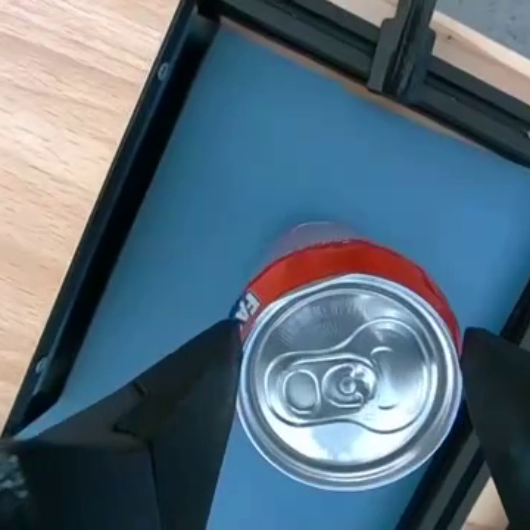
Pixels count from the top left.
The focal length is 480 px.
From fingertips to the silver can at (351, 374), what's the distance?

Distance is 0.6 centimeters.

